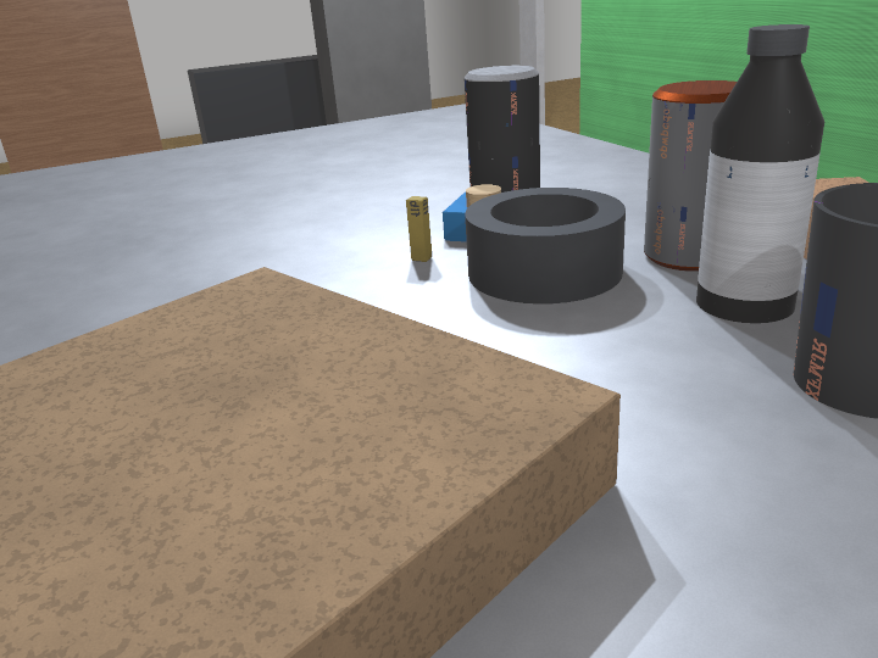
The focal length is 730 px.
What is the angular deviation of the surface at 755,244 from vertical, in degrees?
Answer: About 0°.
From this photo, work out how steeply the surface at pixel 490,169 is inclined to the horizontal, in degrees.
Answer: About 90°.
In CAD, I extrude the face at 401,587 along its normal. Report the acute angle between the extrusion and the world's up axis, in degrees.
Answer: About 90°.
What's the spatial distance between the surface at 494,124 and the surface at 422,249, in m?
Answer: About 0.145 m.
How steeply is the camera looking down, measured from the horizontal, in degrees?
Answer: About 26°.
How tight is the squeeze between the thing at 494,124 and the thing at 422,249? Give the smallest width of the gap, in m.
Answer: About 0.116 m.
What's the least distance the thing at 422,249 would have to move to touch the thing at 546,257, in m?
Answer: About 0.039 m.
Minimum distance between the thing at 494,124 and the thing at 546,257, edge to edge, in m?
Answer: About 0.089 m.
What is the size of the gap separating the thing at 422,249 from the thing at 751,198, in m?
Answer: About 0.205 m.
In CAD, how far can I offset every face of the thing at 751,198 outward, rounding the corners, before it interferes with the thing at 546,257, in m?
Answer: About 0.054 m.
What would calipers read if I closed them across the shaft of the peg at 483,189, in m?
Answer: About 0.030 m.
